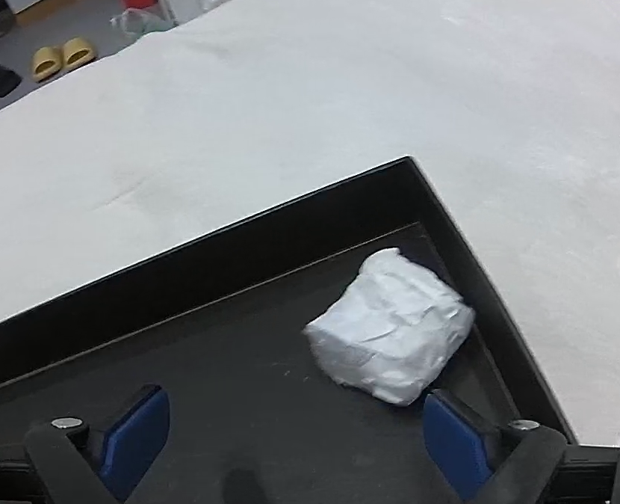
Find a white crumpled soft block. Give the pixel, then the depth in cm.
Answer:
(391, 330), 16.6 cm

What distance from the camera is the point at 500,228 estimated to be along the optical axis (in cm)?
22.1

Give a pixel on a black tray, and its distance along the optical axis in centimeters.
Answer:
(249, 367), 20.3 centimeters

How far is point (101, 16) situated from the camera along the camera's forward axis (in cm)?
187.4

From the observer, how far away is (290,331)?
208mm

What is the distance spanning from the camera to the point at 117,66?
0.452m

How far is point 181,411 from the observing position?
0.198 m

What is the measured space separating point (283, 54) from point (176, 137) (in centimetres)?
9.7

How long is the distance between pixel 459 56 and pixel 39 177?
0.969ft

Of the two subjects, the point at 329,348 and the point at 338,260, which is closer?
the point at 329,348

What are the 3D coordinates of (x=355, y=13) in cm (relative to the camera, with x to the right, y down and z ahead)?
(3.4, -17.2, 37.8)

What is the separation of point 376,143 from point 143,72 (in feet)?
0.786

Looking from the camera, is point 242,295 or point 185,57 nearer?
point 242,295

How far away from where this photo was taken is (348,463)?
6.72 inches

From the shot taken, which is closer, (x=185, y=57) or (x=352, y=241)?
(x=352, y=241)

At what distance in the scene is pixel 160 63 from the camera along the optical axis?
426 millimetres

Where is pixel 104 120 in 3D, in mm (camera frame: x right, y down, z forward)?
(-154, -99, 391)

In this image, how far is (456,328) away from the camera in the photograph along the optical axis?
167 mm

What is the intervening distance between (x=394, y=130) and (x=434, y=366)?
15.3 cm
